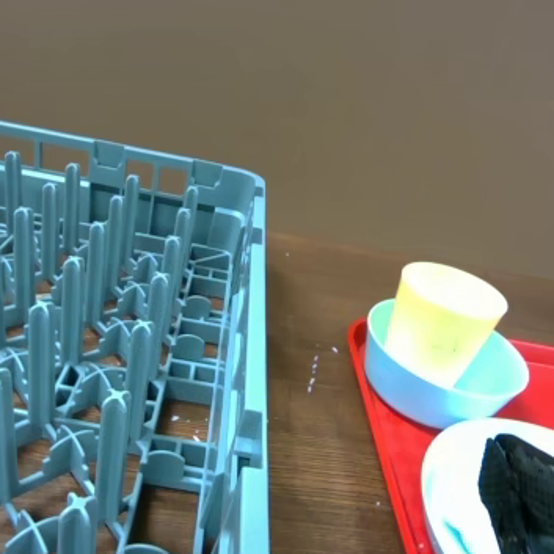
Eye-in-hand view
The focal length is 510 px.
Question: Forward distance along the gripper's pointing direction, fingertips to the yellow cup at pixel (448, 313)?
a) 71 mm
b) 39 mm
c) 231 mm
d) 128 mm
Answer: c)

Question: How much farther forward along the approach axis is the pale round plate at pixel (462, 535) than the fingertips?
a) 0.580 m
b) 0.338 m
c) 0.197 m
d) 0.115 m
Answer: d)

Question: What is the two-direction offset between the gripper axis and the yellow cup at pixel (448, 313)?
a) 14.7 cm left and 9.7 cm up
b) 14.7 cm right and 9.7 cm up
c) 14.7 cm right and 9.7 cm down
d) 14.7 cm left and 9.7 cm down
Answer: c)

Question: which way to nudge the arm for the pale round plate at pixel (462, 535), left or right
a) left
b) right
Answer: b)

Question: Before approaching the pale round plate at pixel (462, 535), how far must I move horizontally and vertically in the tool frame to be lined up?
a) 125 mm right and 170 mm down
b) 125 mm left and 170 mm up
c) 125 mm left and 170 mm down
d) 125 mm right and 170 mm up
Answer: a)

